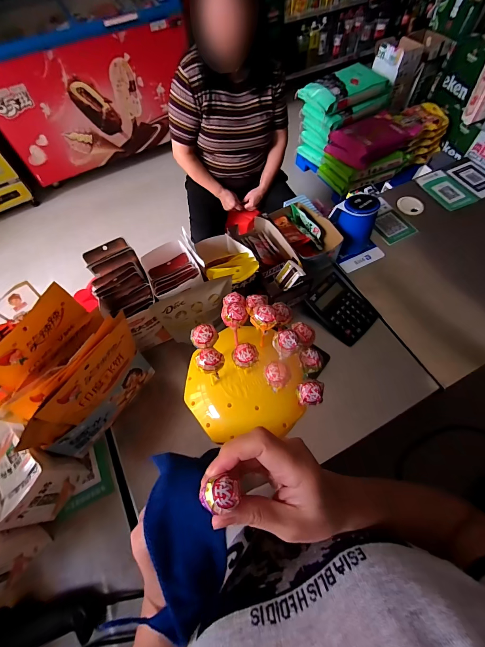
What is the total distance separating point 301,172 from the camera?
2.323 m

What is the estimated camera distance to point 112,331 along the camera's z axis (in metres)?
0.373

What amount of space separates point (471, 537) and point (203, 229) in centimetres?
115.7

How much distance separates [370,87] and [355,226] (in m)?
1.890

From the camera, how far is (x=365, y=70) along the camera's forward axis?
185.7 centimetres

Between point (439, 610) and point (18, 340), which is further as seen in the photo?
point (18, 340)

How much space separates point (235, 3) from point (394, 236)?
818 mm

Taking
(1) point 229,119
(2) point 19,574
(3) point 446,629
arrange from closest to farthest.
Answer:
(3) point 446,629, (2) point 19,574, (1) point 229,119

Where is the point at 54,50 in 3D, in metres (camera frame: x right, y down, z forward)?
(-1.024, -1.485, 1.547)

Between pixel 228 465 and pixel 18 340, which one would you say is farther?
pixel 18 340

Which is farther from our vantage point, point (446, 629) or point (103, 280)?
point (103, 280)

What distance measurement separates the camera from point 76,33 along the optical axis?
1564mm

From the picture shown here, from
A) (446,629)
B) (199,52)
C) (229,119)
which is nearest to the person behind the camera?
(446,629)

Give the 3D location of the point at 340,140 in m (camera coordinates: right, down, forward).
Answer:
(0.636, -1.183, 1.838)

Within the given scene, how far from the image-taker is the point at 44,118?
67.86 inches

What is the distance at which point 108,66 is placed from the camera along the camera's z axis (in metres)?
1.742

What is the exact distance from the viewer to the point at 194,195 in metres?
1.243

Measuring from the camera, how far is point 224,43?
891 mm

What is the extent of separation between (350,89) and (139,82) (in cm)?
137.2

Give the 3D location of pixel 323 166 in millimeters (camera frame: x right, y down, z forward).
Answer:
(586, -1145, 2069)

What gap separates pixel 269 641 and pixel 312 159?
248.0cm

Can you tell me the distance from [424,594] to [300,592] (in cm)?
8.4

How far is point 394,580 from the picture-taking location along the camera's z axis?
0.201 metres
